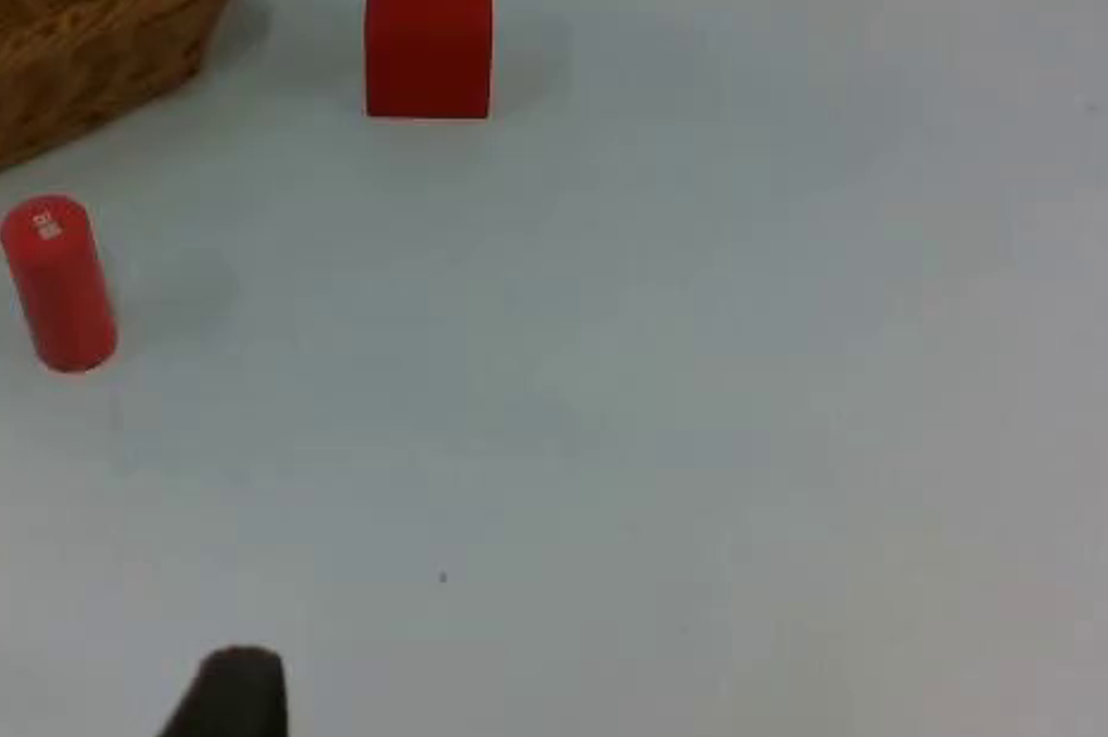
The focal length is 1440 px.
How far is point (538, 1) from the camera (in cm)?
64.1
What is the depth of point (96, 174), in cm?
57.2
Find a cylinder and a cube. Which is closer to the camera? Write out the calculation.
Cylinder: at (58, 281), depth ≈ 47.0 cm
Cube: at (429, 32), depth ≈ 55.3 cm
Comparison: 47.0 < 55.3
Closer: cylinder
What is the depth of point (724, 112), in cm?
58.9
